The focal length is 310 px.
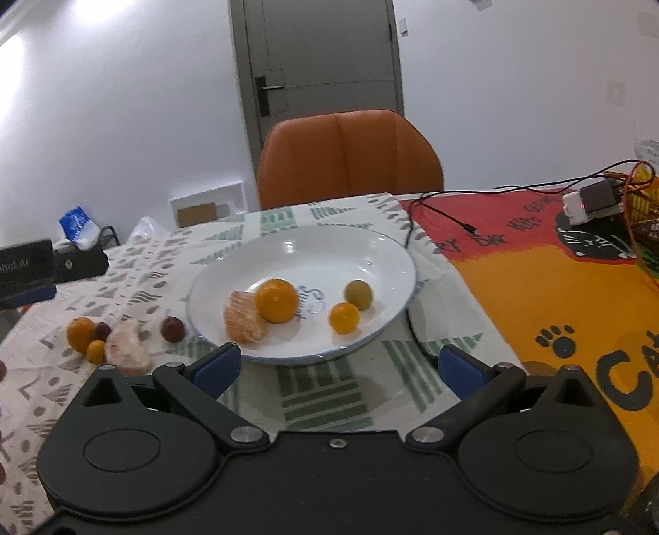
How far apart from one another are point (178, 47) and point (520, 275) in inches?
72.94

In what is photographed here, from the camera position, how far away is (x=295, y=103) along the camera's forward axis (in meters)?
1.50

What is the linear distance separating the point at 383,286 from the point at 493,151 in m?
0.92

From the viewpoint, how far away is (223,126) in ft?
4.92

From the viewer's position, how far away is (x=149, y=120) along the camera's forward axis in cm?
139.1

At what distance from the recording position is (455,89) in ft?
3.32

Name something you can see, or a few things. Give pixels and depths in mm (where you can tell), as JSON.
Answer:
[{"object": "white plate", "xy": [395, 255], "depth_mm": 289}, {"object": "black cable", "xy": [445, 214]}, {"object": "charger block", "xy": [590, 201], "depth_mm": 346}, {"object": "small yellow fruit", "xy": [96, 351], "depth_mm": 235}]

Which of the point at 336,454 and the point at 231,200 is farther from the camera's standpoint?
the point at 231,200

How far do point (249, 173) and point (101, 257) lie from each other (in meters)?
1.60

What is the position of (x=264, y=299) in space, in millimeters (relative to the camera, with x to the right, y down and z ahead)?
(-55, 27, 258)

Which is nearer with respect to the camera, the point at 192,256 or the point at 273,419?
the point at 273,419

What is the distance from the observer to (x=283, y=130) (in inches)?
28.15

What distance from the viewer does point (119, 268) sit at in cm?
42.9

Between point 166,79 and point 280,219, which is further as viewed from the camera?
point 166,79

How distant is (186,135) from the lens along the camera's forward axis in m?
1.48

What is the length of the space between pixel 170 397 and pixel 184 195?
182.2 centimetres

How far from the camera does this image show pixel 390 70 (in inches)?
57.35

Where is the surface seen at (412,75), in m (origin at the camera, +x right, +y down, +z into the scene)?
(0.423, -1.005, 1.349)
